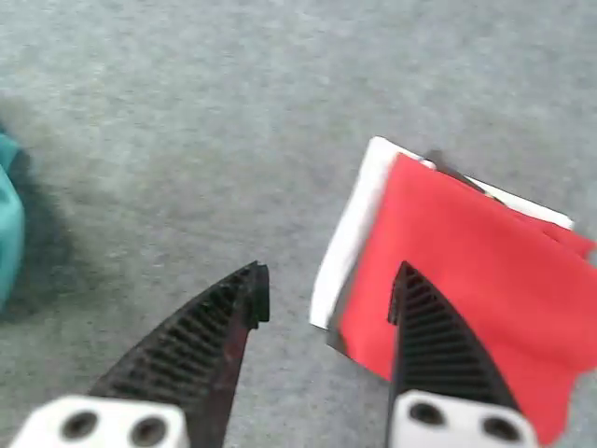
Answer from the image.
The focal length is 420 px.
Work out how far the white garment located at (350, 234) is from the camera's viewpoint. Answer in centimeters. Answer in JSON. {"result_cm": 30.6}
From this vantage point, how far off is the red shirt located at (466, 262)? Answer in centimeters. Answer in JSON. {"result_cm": 27.4}
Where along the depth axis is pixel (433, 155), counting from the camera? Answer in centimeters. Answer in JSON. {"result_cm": 31.0}
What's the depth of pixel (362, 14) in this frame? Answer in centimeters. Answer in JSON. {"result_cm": 32.5}
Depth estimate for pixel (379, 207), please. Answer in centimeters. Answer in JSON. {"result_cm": 28.6}
